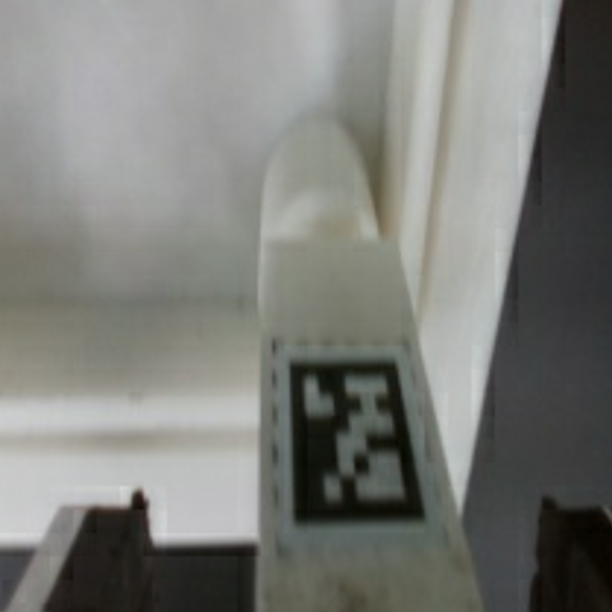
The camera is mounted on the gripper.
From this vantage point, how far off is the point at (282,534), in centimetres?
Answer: 7.0 cm
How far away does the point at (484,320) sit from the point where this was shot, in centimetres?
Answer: 12.5 cm
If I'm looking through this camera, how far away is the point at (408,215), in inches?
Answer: 4.6 in
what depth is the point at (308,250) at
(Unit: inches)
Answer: 4.0 in
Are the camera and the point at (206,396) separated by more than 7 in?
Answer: nope
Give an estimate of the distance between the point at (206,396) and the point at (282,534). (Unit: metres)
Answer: 0.067 m
